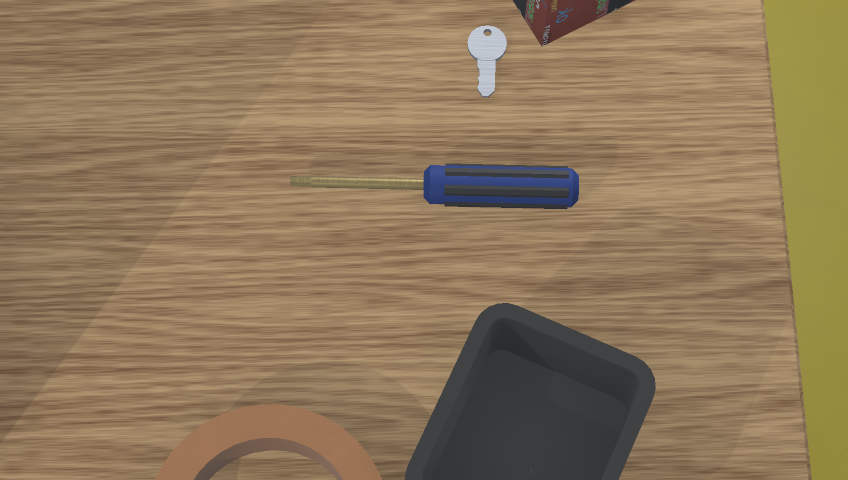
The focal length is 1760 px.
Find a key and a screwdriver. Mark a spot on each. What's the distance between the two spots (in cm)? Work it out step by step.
Key: pixel (487, 55), depth ≈ 86.1 cm
Screwdriver: pixel (474, 185), depth ≈ 82.0 cm
Offset in the image plane ≈ 6.5 cm
Depth offset = 86.1 - 82.0 = 4.1 cm
Distance = sqrt(offset in the image plane^2 + depth offset^2) = sqrt(6.5^2 + 4.1^2) = 7.7 cm
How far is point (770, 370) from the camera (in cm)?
80.8
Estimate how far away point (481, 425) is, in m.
0.796
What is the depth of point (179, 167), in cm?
84.4
